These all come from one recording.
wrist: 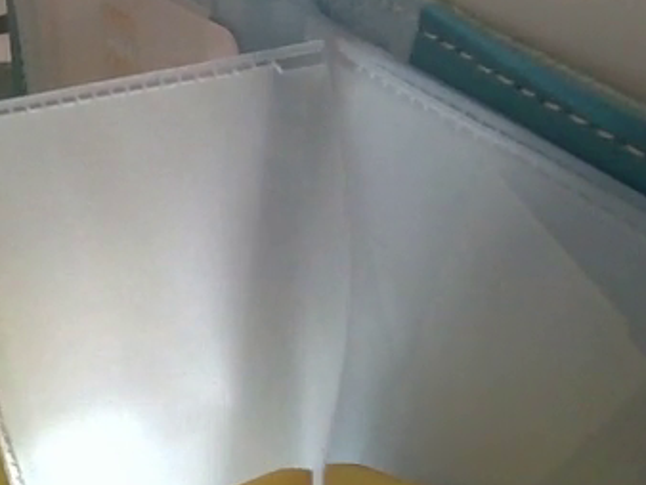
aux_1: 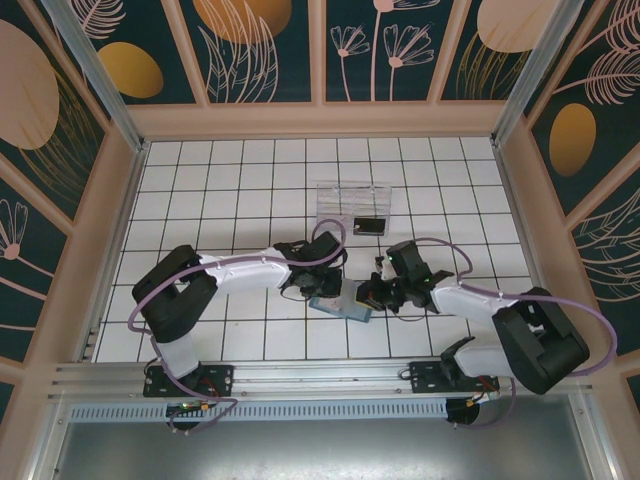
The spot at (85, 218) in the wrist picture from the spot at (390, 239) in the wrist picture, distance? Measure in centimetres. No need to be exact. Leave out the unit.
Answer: 3
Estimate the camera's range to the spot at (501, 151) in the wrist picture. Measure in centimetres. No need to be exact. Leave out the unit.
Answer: 7
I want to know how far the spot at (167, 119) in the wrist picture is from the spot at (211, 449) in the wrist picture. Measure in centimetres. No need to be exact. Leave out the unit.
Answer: 5
